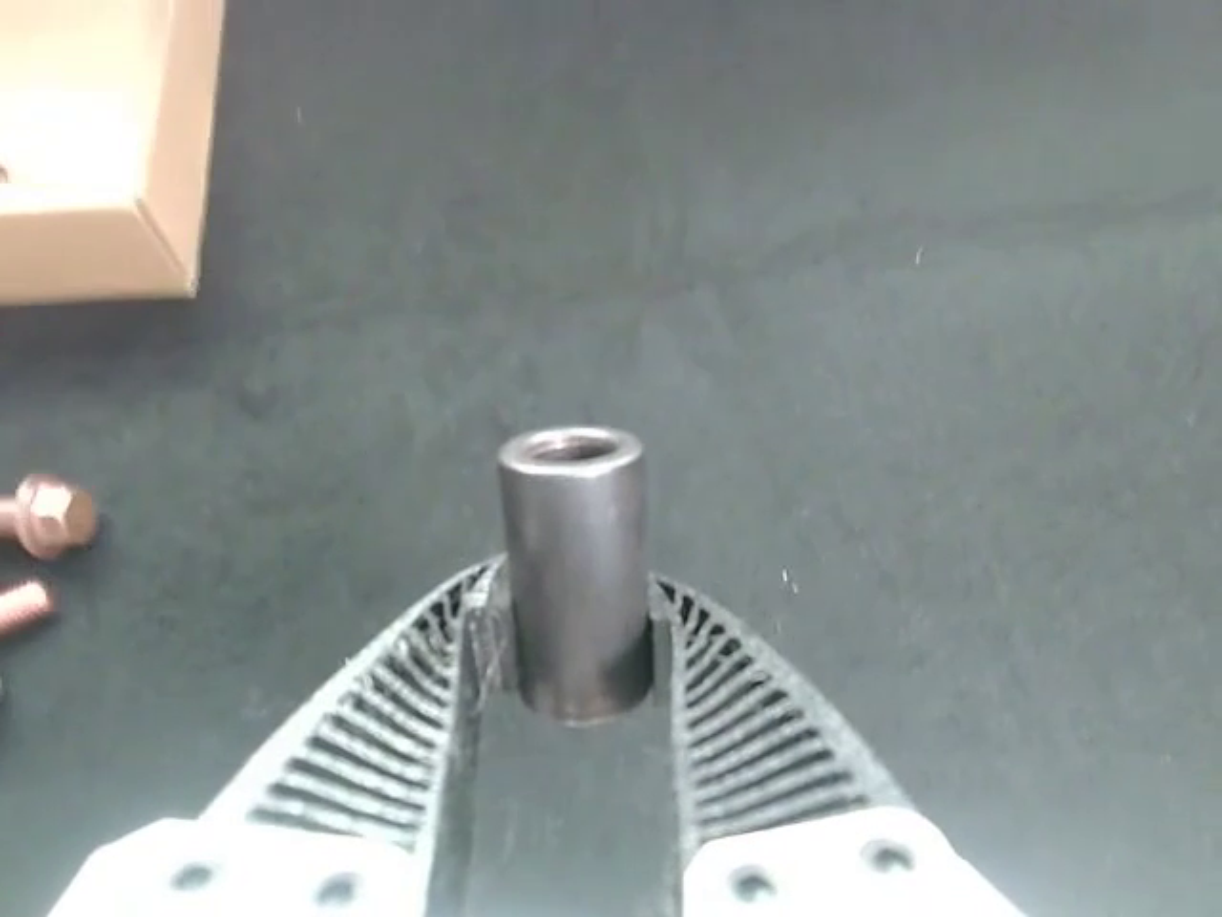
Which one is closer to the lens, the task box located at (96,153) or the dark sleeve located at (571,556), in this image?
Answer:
The dark sleeve.
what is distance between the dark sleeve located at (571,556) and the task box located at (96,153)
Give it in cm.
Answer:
27cm.
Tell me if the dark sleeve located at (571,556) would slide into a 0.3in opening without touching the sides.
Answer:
No.
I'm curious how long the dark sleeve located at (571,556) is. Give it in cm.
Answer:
4cm.
